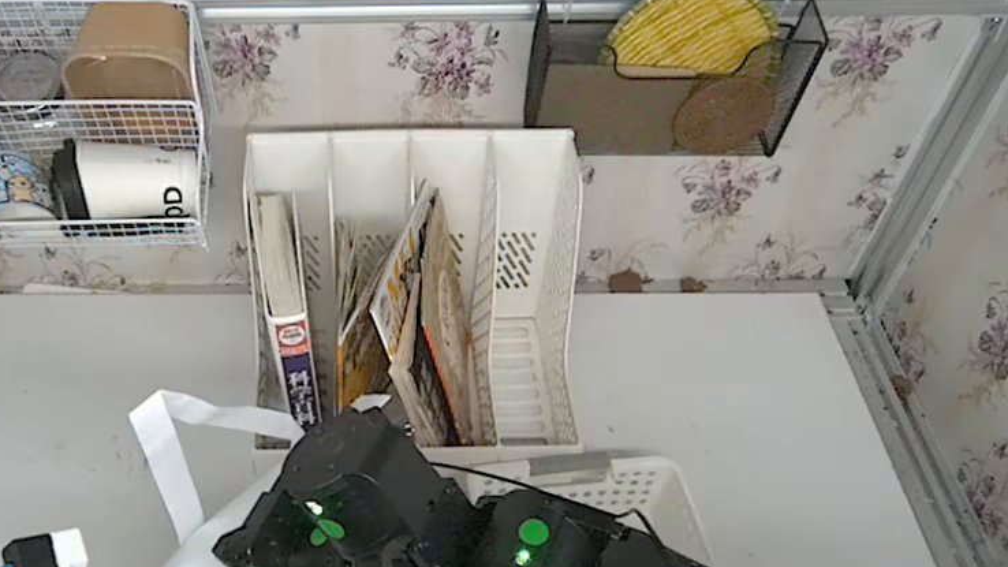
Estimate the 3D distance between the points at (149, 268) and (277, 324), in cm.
42.9
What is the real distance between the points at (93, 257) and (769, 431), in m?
0.820
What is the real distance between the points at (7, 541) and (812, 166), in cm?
97.1
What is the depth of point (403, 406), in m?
0.932
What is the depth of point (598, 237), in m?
1.220
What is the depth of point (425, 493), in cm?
51.6
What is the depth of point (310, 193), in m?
1.011
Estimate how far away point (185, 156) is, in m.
0.957
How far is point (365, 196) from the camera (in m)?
1.026
